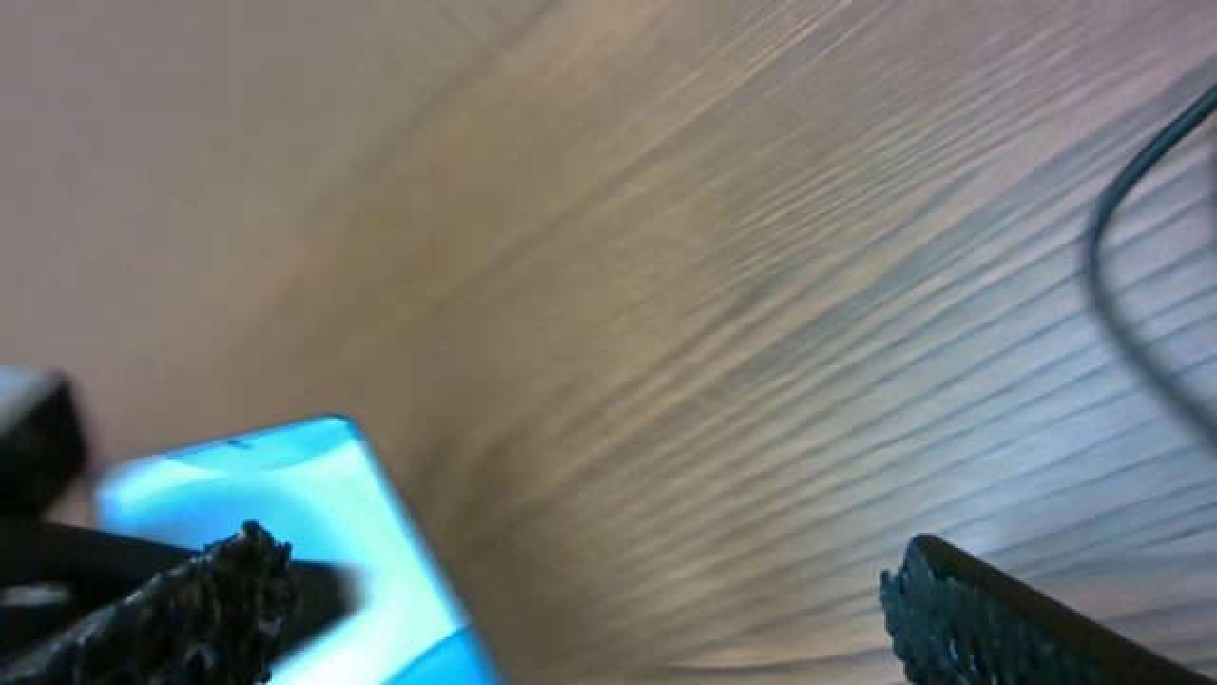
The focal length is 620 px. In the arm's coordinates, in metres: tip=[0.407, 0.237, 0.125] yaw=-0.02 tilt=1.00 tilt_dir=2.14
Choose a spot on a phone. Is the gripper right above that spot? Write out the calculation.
Phone: at (289, 476)
Going straight down, the gripper lands at: (881, 567)
Error right in the picture ≈ -0.121 m
Error up in the picture ≈ 0.024 m
Picture right, in the arm's axes = (cos(yaw), sin(yaw)) = (cos(-0.02), sin(-0.02)) = (1.000, -0.020)
Picture up, in the arm's axes = (-sin(yaw), cos(yaw)) = (0.020, 1.000)
Move = error right × picture right + error up × picture up = -0.121 × (1.000, -0.020) + 0.024 × (0.020, 1.000) = (-0.121, 0.026) m
Target = tip + move = (0.407, 0.237) + (-0.121, 0.026) = (0.286, 0.263) m
Distance to move = √((-0.121)² + 0.026²) = 0.124 m
Lined up (within 0.02 m)? 0.124 ≥ 0.02, so no
